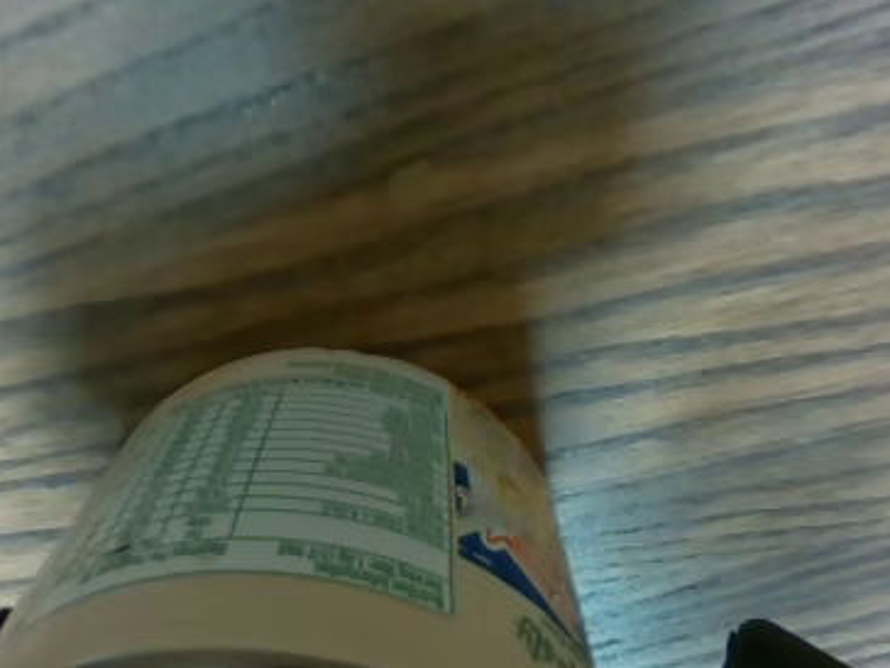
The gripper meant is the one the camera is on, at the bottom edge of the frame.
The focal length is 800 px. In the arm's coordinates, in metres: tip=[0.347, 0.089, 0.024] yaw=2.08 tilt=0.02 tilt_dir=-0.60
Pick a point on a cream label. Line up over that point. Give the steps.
Cream label: pixel (306, 507)
Going straight down, the gripper lands at: (385, 511)
Offset right in the picture ≈ -0.007 m
Offset up in the picture ≈ 0.027 m
Picture right, in the arm's axes = (cos(yaw), sin(yaw)) = (cos(2.08), sin(2.08)) = (-0.487, 0.873)
Picture up, in the arm's axes = (-sin(yaw), cos(yaw)) = (-0.873, -0.487)
Move = offset right · picture right + offset up · picture up = -0.007 · (-0.487, 0.873) + 0.027 · (-0.873, -0.487) = (-0.020, -0.019) m
Goal = tip + move = (0.347, 0.089) + (-0.020, -0.019) = (0.327, 0.070) m
Length of the move = √((-0.020)² + (-0.019)²) = 0.028 m
Lined up to begin with (within 0.02 m)? 0.028 ≥ 0.02, so no
